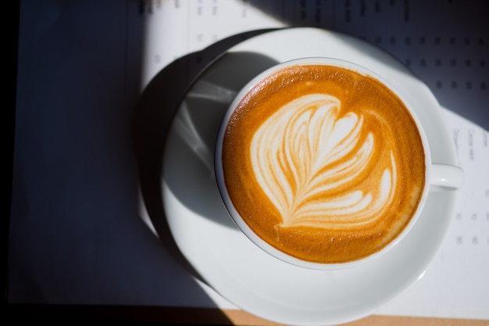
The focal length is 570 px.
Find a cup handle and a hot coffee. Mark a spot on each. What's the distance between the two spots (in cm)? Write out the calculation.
Cup handle: pixel (447, 176), depth: about 26.9 cm
Hot coffee: pixel (323, 163), depth: about 27.6 cm
Gap in the image plane: about 5.7 cm
Depth gap = 27.6 - 26.9 = 0.7 cm
Total distance = sqrt(gap in the image plane^2 + depth gap^2) = sqrt(5.7^2 + 0.7^2) = 5.7 cm
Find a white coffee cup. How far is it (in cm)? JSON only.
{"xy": [433, 170], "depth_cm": 27.0}
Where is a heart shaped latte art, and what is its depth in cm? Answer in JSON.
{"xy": [319, 164], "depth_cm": 27.6}
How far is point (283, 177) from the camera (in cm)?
27.4
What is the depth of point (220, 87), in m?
0.294
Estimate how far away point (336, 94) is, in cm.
27.7
